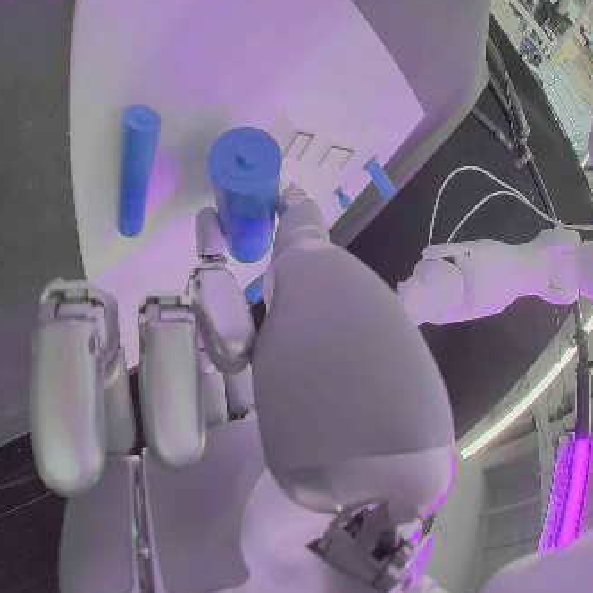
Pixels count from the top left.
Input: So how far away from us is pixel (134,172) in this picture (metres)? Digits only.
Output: 0.070
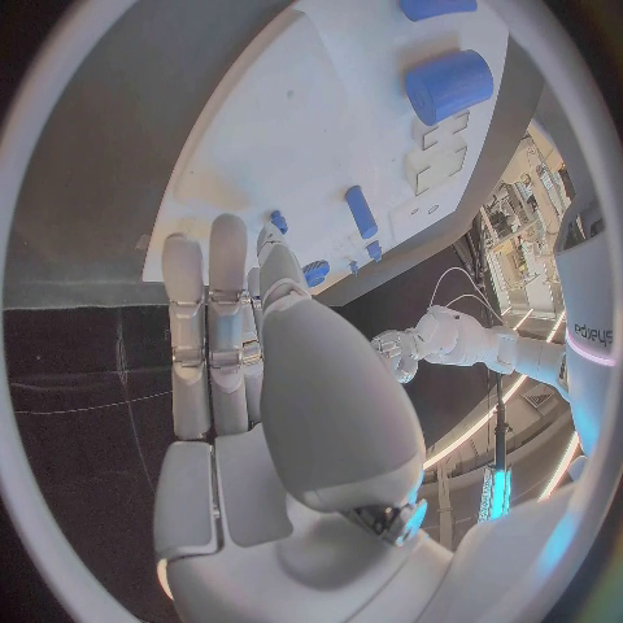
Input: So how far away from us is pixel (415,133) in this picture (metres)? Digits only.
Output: 0.106
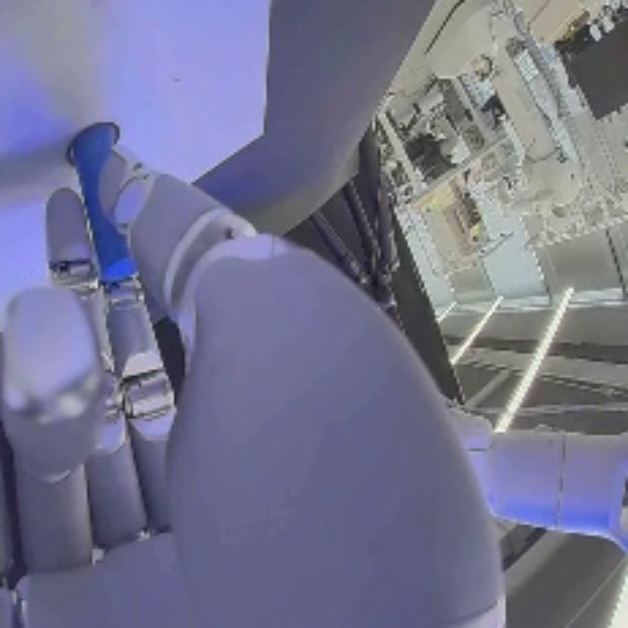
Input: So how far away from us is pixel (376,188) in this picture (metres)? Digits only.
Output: 0.669
